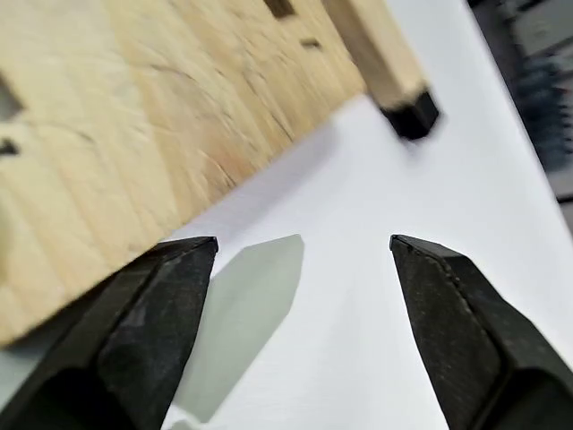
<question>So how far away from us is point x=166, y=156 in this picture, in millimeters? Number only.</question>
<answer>76</answer>
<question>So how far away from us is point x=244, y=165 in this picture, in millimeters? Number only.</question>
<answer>90</answer>
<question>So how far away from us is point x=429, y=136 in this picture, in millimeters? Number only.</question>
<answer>185</answer>
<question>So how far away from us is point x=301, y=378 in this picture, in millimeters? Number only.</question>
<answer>111</answer>
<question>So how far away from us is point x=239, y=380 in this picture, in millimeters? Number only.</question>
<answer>98</answer>
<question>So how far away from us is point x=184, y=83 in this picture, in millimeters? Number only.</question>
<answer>83</answer>
